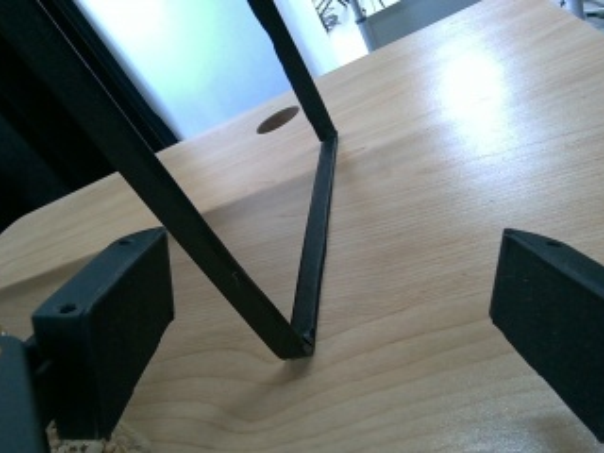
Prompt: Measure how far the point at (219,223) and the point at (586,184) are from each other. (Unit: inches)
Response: 9 inches

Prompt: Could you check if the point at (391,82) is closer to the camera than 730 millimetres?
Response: yes

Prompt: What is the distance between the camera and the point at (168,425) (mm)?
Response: 172 millimetres

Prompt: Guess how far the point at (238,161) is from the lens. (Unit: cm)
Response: 38 centimetres

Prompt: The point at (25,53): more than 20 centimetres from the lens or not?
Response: no

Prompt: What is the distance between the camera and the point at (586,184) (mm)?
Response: 168 millimetres

